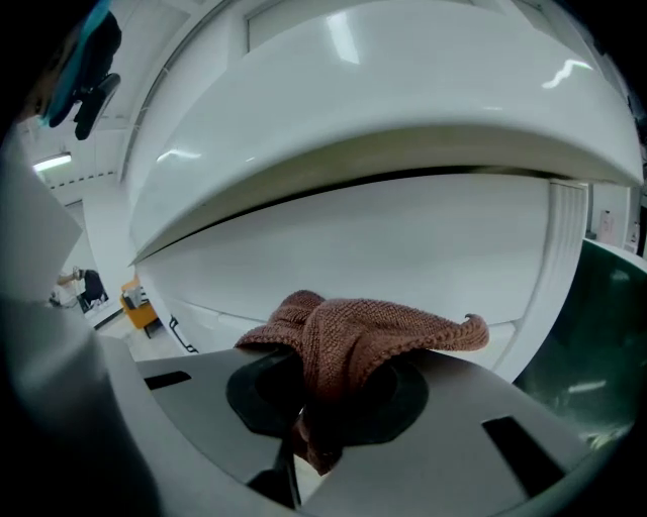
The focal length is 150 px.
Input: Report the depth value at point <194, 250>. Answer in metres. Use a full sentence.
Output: The depth of point <194, 250> is 0.111 metres.
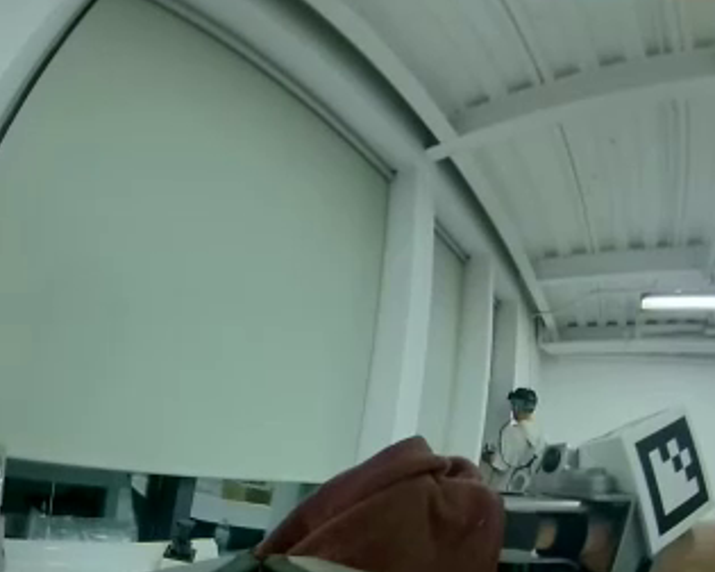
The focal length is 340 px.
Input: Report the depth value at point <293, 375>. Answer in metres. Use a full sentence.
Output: The depth of point <293, 375> is 1.115 metres.
